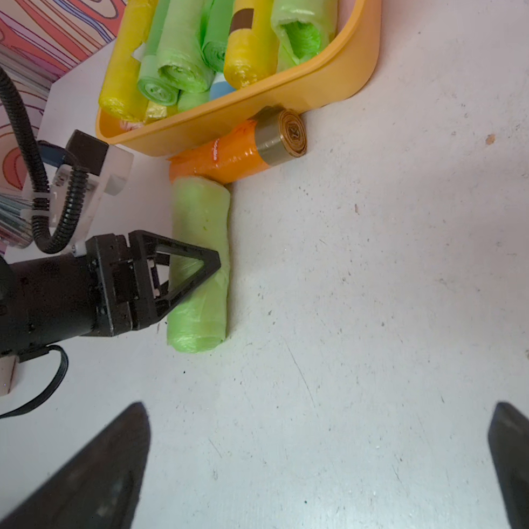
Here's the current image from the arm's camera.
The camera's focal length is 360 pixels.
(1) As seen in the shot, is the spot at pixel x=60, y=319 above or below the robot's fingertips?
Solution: above
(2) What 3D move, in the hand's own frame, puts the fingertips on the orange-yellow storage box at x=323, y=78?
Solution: right: 0.1 inches, then up: 2.0 inches, then forward: 9.8 inches
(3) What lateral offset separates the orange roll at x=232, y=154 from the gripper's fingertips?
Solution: left: 3.3 inches
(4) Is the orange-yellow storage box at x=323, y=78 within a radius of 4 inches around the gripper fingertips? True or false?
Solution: false
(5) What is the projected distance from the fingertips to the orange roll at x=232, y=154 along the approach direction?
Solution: 10.7 inches
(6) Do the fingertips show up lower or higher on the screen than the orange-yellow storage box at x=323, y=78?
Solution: lower
